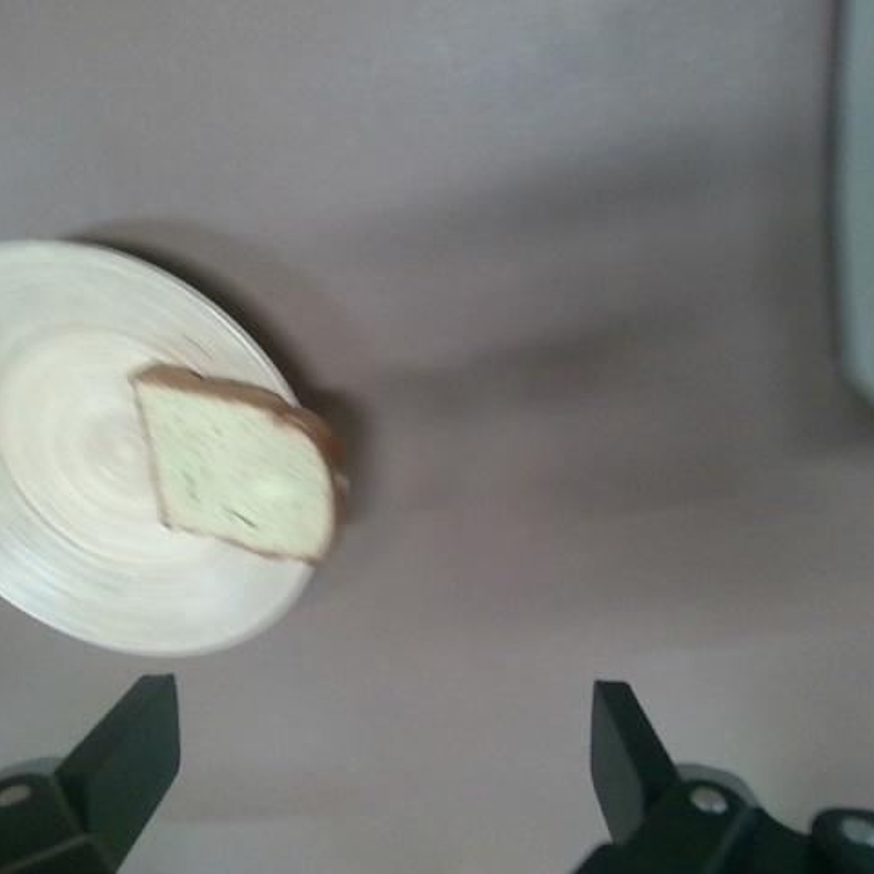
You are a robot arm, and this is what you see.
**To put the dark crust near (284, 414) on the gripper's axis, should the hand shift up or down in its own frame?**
up

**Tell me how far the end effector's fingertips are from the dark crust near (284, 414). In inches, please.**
10.4 in

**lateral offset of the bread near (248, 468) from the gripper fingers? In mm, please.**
left: 103 mm

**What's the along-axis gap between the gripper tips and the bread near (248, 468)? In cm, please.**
27.5 cm

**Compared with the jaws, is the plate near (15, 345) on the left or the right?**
left

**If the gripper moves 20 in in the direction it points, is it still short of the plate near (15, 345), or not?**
no

